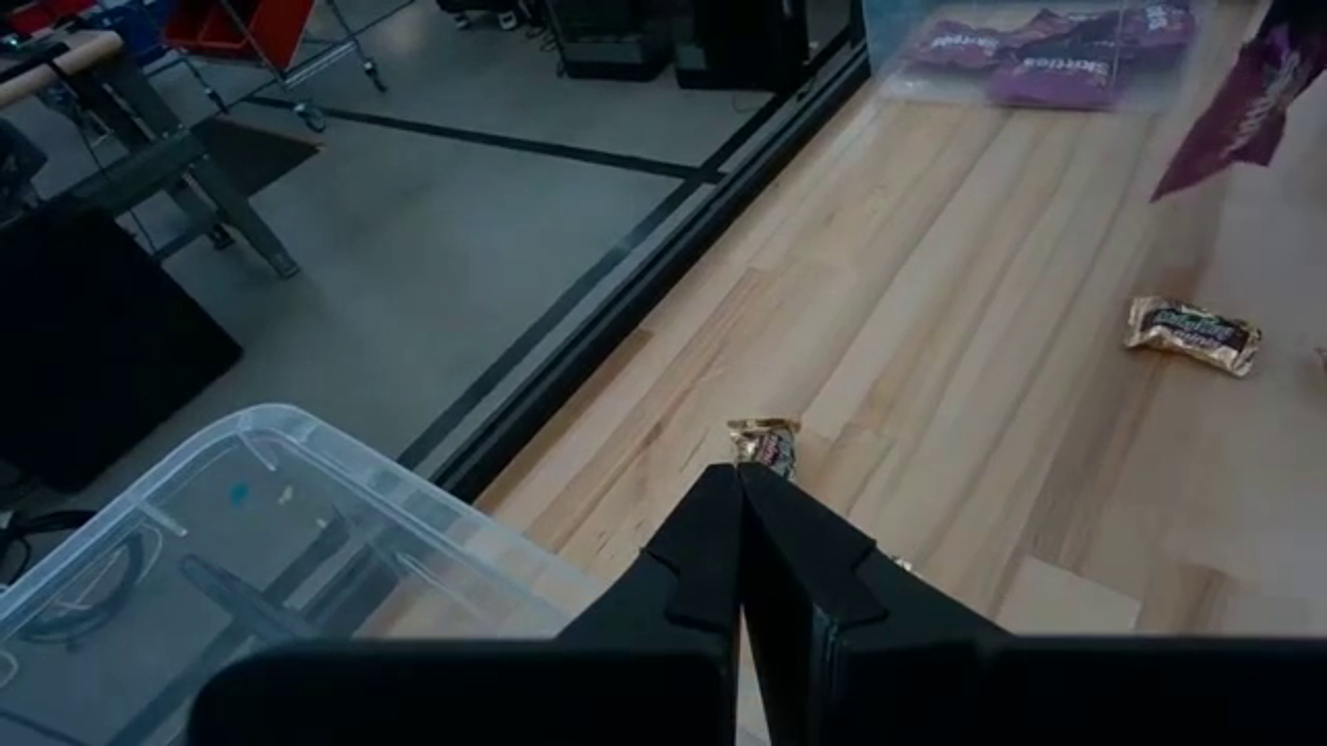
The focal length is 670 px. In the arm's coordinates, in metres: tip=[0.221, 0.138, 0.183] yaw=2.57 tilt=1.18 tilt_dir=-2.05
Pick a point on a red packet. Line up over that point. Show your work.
Red packet: at (1259, 81)
Spot straight below the gripper: below the picture
Error right in the picture ≈ 0.242 m
Error up in the picture ≈ 0.238 m
Picture right, in the arm's axes = (cos(yaw), sin(yaw)) = (cos(2.57), sin(2.57)) = (-0.841, 0.541)
Picture up, in the arm's axes = (-sin(yaw), cos(yaw)) = (-0.541, -0.841)
Move = error right · picture right + error up · picture up = 0.242 · (-0.841, 0.541) + 0.238 · (-0.541, -0.841) = (-0.332, -0.069) m
New position = tip + move = (0.221, 0.138) + (-0.332, -0.069) = (-0.111, 0.069) m
Length of the move = √((-0.332)² + (-0.069)²) = 0.339 m
Lined up already (within 0.02 m)? 0.339 ≥ 0.02, so no
